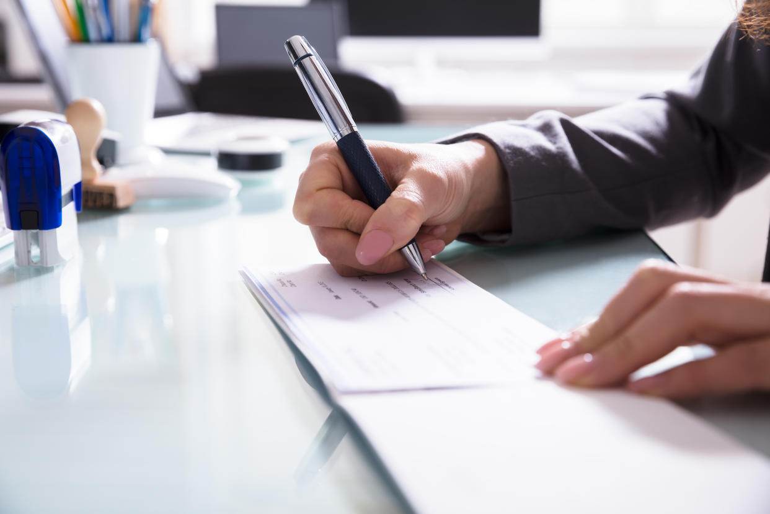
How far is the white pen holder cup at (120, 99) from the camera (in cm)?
84.6
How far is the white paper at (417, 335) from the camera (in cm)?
38.2
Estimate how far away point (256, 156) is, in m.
0.80
